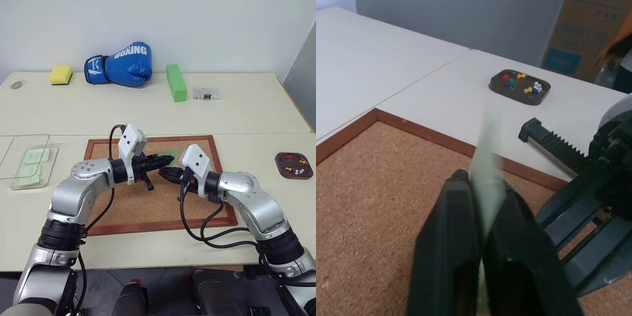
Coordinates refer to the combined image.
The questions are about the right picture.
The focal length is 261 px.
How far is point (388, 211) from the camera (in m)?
0.192
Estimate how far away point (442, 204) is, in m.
0.071
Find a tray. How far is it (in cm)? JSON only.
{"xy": [499, 89], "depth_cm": 38.3}
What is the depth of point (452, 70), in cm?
43.2
